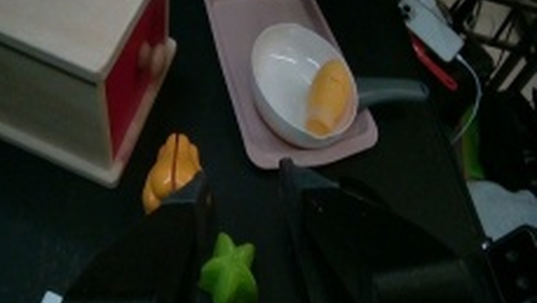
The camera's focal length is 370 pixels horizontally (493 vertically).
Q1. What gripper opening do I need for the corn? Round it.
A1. Around 0.04 meters, I'd say.

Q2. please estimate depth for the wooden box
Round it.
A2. Around 0.23 meters.

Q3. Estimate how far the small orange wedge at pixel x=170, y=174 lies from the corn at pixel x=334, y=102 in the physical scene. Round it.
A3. Approximately 0.16 meters.

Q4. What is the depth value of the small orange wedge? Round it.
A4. About 0.27 meters.

